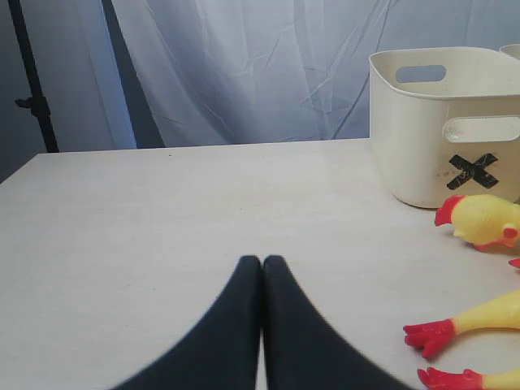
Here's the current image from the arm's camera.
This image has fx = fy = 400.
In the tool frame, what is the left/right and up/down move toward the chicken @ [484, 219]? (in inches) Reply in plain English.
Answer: The in-plane displacement from the gripper axis to the chicken @ [484, 219] amounts to 8.5 inches to the right and 4.1 inches down.
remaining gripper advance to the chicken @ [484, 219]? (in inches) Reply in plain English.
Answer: The forward offset of the chicken @ [484, 219] from the gripper's fingertips along the tool axis is 9.9 inches.
